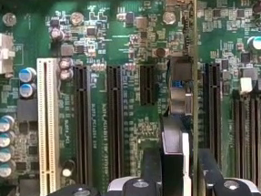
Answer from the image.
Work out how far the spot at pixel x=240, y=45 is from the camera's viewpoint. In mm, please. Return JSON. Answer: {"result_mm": 227}
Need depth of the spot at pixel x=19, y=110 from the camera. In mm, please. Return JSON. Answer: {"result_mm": 226}
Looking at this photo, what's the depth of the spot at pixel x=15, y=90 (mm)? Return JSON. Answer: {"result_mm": 228}
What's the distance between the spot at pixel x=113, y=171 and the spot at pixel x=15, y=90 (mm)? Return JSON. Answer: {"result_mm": 79}
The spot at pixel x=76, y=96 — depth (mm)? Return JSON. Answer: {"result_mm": 223}
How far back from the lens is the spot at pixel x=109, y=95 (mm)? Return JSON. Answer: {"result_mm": 225}
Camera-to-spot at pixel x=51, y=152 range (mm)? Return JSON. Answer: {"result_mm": 220}
